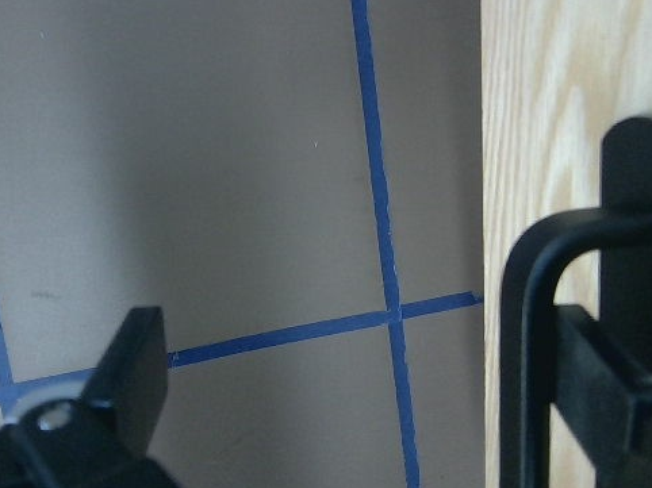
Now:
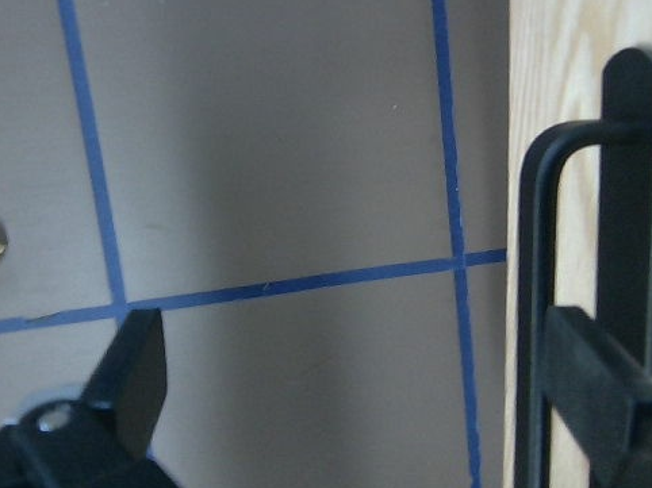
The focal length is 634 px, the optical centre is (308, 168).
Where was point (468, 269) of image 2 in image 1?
[404, 322]
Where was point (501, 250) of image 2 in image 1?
[438, 299]
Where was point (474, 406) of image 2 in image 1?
[419, 472]
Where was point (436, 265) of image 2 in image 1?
[368, 320]
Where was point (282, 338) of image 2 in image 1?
[199, 412]
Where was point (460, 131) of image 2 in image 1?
[391, 171]
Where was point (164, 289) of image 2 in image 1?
[58, 366]
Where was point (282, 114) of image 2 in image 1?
[188, 159]
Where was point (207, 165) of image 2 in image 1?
[104, 221]
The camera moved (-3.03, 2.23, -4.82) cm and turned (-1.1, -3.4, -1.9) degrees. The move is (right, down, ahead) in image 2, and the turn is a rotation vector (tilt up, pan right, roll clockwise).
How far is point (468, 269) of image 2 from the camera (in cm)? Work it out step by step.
In image 1: (404, 322)
Lens distortion: small
With the camera's turn undone = (404, 322) rotated by (1.1, 3.4, 1.9) degrees = (437, 314)
Parallax in y = 314 − 269 = 45 px
Pixels from centre = 314 − 168 = 146 px
Depth = (focal length × move down − pixels from centre × move ahead) / parallax = (634 × 2.23 − 146 × (-4.82)) / 45 = (1413.82 − (-703.72)) / 45 = 2117.54 / 45 = 47.1 cm
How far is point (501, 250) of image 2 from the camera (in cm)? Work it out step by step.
In image 1: (438, 299)
Lens distortion: small
With the camera's turn undone = (438, 299) rotated by (1.1, 3.4, 1.9) degrees = (473, 293)
Parallax in y = 293 − 250 = 43 px
Pixels from centre = 293 − 168 = 125 px
Depth = (focal length × move down − pixels from centre × move ahead) / parallax = (634 × 2.23 − 125 × (-4.82)) / 43 = (1413.82 − (-602.5)) / 43 = 2016.32 / 43 = 46.9 cm
